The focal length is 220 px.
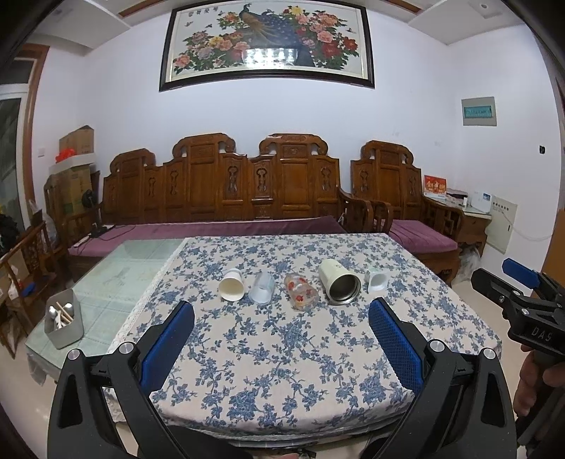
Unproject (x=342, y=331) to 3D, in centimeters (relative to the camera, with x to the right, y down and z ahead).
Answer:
(13.8, 20.8, 45.3)

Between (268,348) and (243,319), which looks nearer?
(268,348)

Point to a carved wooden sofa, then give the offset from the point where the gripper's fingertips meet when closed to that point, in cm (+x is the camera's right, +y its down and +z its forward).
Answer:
(226,190), offset (-42.4, -40.8, 144.8)

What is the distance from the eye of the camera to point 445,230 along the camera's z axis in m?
1.314

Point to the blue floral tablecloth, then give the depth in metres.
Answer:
(282,353), 0.399 metres

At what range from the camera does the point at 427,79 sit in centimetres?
133.4

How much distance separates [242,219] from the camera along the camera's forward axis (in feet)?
5.299

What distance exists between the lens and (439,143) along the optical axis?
1.543 m

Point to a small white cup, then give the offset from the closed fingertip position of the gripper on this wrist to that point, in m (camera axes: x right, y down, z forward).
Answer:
[377, 278], offset (0.276, 0.077, 0.452)

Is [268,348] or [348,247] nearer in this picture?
[268,348]

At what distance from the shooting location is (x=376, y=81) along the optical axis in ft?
4.488

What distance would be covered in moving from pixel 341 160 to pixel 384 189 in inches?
17.06

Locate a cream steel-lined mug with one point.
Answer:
(338, 281)

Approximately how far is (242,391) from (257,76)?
6.121 feet

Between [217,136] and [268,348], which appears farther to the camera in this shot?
[217,136]

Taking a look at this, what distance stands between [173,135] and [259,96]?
75.8 centimetres

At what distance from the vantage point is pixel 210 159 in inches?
60.25

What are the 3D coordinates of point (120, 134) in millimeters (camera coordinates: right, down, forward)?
(-1480, -963, 1396)

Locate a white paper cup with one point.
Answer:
[231, 285]

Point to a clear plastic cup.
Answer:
[262, 288]

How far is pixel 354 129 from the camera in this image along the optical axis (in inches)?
60.21

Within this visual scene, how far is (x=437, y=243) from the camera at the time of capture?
45.14 inches

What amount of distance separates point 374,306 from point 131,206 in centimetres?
200.1
